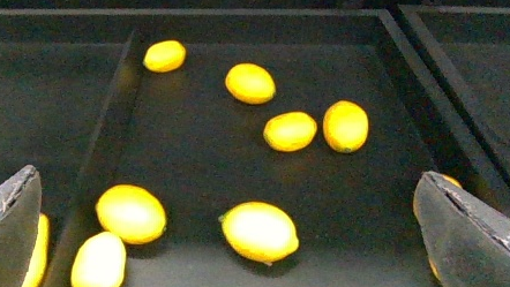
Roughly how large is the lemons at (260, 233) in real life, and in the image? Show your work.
True size ~ 7.6 cm
Edge pixels: (245, 203), (275, 262)
Apparent size = sqrt((275 - 245)**2 + (262 - 203)**2) = 66 px
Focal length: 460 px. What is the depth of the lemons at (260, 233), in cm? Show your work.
Depth = focal length * true size / apparent size = 460 * 7.6 / 66 = 53.0 cm
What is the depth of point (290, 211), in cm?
62.0
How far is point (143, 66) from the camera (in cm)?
90.1
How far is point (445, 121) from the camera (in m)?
0.673
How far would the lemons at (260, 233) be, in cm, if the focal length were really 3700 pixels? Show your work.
Depth = focal length * true size / apparent size = 3700 * 7.6 / 66 = 426.1 cm
